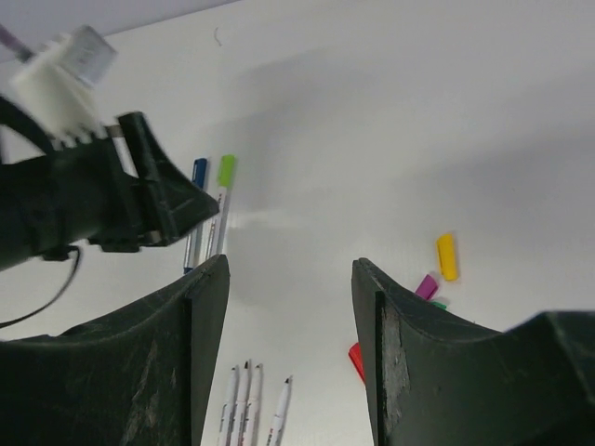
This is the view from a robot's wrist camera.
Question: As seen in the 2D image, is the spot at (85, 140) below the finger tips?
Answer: No.

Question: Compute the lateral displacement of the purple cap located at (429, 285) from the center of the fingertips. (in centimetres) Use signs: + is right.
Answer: 11.3

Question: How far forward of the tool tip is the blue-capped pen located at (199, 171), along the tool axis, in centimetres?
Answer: 23.8

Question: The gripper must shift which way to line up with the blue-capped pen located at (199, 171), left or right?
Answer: left

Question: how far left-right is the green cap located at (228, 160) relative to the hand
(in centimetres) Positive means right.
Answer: -8.7

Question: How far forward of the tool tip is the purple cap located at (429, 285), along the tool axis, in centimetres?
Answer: 7.9

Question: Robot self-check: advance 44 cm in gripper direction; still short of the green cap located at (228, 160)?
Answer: No.

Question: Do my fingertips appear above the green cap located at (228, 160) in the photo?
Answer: No.

